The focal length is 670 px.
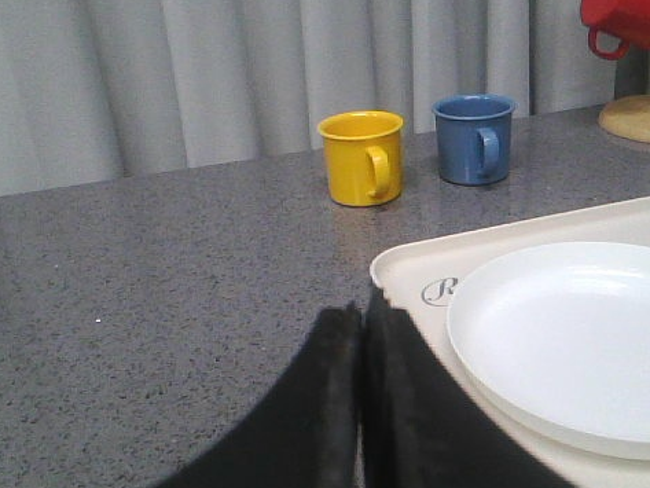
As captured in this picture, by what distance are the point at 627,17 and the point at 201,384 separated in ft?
1.744

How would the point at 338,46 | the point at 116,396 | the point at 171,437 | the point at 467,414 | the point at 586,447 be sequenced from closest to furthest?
the point at 467,414 < the point at 586,447 < the point at 171,437 < the point at 116,396 < the point at 338,46

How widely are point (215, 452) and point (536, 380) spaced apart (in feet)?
1.061

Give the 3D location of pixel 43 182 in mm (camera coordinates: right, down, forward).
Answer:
(-293, -65, 725)

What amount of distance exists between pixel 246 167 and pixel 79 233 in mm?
196

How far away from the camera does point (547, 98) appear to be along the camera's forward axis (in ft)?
2.660

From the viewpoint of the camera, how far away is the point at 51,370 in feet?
1.417

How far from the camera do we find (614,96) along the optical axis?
836 mm

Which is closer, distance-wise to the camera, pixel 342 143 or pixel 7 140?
pixel 342 143

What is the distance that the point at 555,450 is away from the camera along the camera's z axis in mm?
323

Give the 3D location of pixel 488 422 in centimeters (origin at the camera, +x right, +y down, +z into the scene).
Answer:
(2.0, 2.1, 8.1)

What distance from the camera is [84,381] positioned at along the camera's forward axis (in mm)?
418

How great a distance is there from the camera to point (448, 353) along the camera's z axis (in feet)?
1.306

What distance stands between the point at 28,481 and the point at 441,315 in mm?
246

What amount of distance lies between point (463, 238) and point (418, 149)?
0.250 meters

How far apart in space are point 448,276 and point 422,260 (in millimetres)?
31

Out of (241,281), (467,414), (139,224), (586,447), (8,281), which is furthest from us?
(139,224)

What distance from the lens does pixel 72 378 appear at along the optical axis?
42.2 centimetres

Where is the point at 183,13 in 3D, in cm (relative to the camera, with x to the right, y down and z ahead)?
(-14.1, -23.0, 67.1)

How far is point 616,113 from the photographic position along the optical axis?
750 millimetres

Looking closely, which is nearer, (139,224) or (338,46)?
(139,224)

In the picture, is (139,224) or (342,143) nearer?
(342,143)

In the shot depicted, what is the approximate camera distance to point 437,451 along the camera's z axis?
0.075 metres
